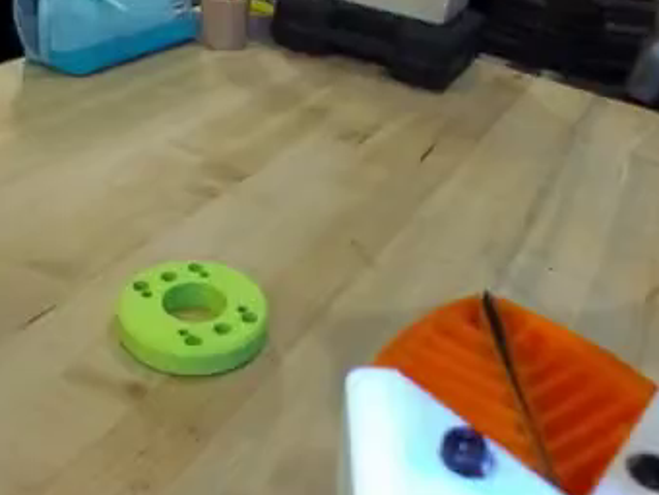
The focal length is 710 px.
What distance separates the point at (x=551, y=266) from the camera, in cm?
55.0cm
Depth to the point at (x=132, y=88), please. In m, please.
0.719m
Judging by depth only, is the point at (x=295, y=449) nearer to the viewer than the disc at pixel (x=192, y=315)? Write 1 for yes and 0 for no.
1
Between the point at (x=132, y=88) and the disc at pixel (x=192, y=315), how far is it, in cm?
37.3cm
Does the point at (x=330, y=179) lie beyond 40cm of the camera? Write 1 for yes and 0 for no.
1
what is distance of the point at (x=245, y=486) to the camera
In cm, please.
33.6cm
